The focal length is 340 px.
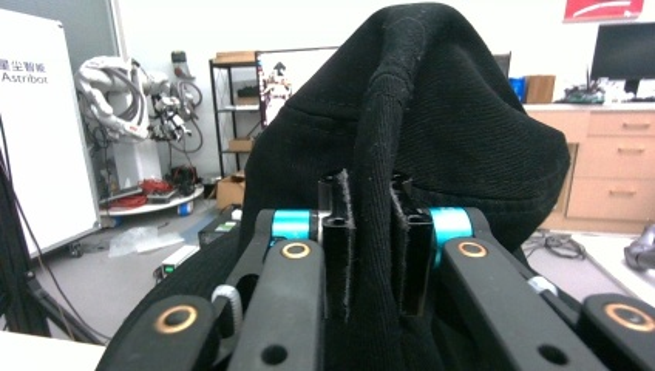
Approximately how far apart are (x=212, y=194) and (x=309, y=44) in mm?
1583

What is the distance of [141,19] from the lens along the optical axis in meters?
3.13

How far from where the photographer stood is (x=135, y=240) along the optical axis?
7.470ft

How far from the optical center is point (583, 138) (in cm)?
204.6

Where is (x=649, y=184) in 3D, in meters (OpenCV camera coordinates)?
(1.951, 0.000, 2.021)

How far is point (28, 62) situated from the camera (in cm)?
175.8

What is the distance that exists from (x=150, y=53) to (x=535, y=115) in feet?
10.79

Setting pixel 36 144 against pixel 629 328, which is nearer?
pixel 629 328

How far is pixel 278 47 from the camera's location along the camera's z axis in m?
2.92

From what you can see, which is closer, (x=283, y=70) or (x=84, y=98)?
(x=283, y=70)

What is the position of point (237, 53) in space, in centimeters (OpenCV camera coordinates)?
(-74.7, -109.1, 278.0)

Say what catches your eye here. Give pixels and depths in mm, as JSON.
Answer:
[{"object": "knit cloth", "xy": [431, 132], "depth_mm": 127}]

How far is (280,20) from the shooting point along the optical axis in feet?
9.39

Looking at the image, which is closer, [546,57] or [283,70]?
[283,70]

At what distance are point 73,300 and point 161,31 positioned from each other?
2.49 meters

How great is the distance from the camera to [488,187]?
0.396 ft

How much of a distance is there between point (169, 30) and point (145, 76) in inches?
24.58

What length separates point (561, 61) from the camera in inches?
96.67
